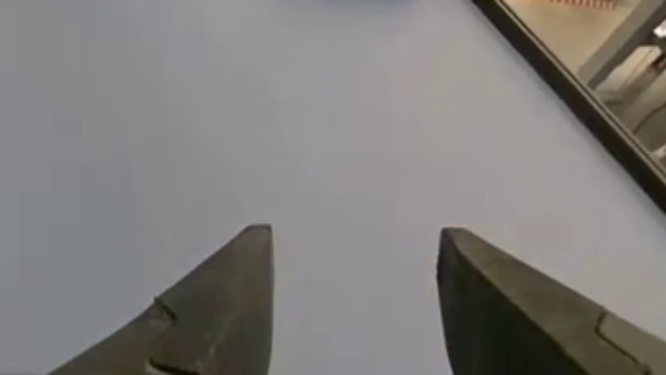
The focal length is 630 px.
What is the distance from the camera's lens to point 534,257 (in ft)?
1.415

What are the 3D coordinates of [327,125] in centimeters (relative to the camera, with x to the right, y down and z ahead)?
(-0.4, -4.2, 42.1)

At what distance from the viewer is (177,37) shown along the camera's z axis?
1.339ft

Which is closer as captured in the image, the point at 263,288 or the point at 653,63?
the point at 263,288

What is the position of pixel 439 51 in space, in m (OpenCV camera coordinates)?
(0.094, -0.121, 0.555)

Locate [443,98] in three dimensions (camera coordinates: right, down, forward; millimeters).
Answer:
(88, -72, 508)

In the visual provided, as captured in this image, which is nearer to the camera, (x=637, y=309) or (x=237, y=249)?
(x=237, y=249)

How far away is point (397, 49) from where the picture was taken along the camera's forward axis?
0.525 metres

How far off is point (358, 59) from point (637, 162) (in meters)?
0.268

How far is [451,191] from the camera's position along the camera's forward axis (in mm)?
436

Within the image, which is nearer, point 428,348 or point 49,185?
point 49,185

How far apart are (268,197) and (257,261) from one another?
0.885 feet

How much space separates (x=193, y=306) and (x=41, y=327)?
0.707 ft

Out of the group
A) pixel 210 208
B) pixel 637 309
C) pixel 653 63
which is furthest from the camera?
pixel 653 63

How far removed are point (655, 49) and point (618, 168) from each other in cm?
273.2

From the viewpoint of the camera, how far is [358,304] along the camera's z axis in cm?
33.9

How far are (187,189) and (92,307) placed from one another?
85mm

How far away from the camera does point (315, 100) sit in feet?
1.417

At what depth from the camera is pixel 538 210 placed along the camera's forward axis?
468mm

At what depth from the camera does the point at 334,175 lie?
1.291 feet

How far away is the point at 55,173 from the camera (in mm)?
303

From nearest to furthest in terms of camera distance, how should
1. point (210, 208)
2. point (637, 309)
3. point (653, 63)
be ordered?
point (210, 208), point (637, 309), point (653, 63)

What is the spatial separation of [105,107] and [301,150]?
121mm
